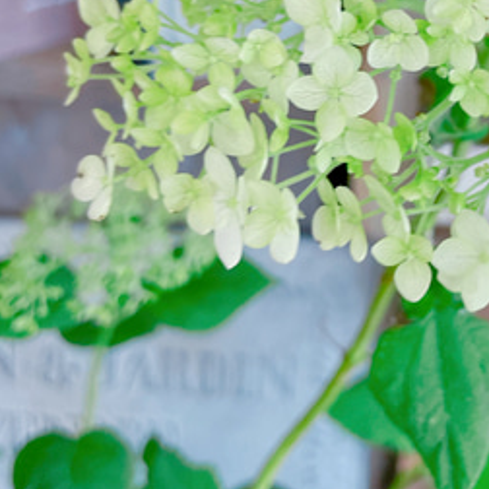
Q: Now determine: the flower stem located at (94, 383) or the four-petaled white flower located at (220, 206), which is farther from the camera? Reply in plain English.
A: In terms of distance to the camera, between the flower stem located at (94, 383) and the four-petaled white flower located at (220, 206) the larger belongs to the flower stem.
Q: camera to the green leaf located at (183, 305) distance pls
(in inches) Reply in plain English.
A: From the lens, the green leaf located at (183, 305) is about 18.4 inches away.
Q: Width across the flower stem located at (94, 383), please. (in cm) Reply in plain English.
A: The width of the flower stem located at (94, 383) is 0.4 centimetres.
